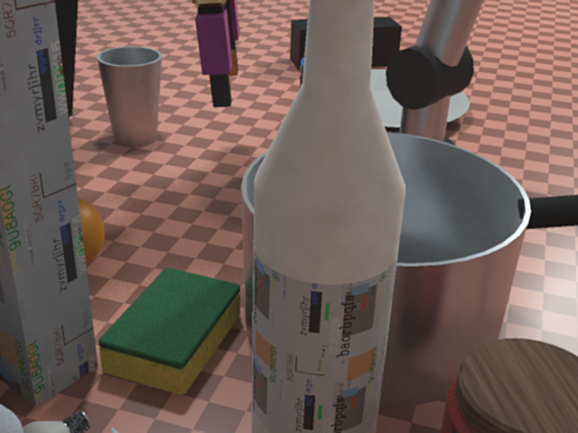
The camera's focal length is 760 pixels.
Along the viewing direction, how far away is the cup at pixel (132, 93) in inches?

Roughly 31.9 inches.

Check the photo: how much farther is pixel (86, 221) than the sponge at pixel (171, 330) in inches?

3.3 inches farther.

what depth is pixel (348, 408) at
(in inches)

It's about 16.2 inches away.

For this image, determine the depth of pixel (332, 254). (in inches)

14.1 inches or so.

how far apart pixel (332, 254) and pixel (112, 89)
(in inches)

I get 20.6 inches.

